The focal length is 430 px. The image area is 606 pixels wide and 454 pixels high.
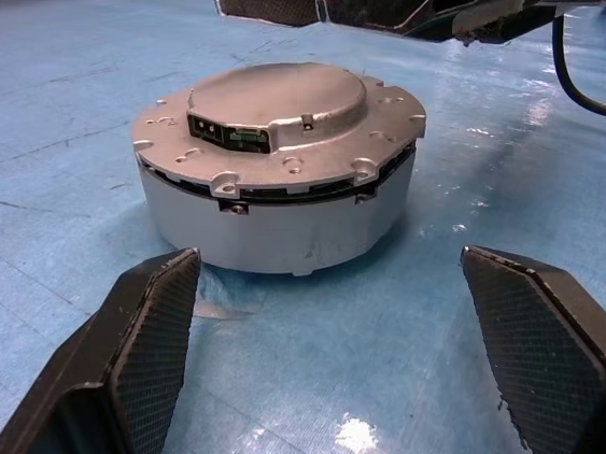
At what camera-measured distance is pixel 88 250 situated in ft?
0.44

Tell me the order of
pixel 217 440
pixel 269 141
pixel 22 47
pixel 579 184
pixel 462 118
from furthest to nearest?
pixel 22 47 > pixel 462 118 > pixel 579 184 > pixel 269 141 > pixel 217 440

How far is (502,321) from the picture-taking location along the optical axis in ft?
0.29

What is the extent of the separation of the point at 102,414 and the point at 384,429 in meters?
0.06

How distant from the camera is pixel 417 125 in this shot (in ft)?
0.42

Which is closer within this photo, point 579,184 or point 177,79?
point 579,184

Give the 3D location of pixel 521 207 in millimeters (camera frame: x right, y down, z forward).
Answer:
(86, -8, 166)

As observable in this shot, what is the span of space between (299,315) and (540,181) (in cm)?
13.0

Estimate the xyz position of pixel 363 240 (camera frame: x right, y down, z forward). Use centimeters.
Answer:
(1.8, 0.4, 12.4)

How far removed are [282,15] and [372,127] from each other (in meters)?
0.05

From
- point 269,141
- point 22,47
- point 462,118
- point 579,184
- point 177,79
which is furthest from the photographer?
point 22,47

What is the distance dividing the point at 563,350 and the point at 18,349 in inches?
4.70

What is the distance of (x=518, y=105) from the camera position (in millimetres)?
250

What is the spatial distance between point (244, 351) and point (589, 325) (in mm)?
74

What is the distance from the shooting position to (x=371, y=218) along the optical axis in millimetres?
121

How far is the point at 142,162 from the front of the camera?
119 millimetres

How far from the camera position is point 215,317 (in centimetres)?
11.5

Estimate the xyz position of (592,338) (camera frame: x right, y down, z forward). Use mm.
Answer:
(44, 17, 63)

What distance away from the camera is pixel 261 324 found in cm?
11.4

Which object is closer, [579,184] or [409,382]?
[409,382]

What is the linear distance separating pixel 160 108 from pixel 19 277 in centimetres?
6.8

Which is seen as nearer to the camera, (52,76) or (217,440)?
(217,440)

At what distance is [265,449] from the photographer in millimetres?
89
